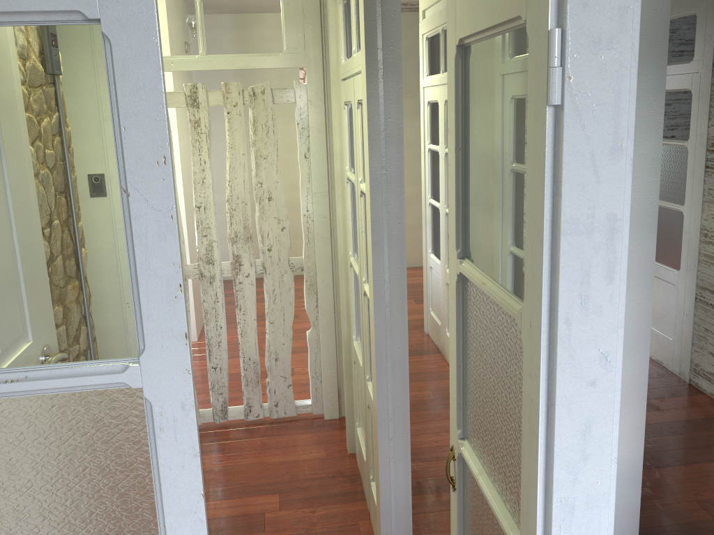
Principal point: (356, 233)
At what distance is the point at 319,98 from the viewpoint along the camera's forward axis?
3.55 metres

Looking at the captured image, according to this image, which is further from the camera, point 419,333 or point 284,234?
point 419,333

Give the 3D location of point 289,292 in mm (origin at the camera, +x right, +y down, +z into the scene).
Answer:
(-414, 369, 3802)

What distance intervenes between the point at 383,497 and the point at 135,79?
1936 mm

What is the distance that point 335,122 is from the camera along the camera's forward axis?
3.17 metres

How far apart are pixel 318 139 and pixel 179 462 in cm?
286

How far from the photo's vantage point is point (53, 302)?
823 millimetres

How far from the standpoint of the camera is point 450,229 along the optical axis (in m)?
1.39

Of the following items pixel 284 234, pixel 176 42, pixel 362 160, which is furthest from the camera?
pixel 176 42

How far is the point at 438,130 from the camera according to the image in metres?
5.04

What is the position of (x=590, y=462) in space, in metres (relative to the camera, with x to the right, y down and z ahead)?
(0.36, 0.35, 0.95)

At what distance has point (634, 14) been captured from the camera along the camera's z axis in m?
0.83

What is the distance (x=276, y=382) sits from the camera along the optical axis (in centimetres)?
390

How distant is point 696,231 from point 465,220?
134 inches

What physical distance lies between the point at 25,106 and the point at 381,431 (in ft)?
5.77

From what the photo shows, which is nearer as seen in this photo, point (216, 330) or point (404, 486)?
point (404, 486)

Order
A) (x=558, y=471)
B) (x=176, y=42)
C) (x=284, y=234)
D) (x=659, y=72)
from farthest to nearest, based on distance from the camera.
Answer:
(x=176, y=42)
(x=284, y=234)
(x=659, y=72)
(x=558, y=471)

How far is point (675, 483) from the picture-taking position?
3160 mm

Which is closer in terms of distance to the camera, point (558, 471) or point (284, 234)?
point (558, 471)

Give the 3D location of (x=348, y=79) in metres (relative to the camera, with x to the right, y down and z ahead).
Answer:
(-0.04, -0.74, 2.97)

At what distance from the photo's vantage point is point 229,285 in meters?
7.06

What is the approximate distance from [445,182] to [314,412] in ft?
6.09

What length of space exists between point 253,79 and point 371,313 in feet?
17.4
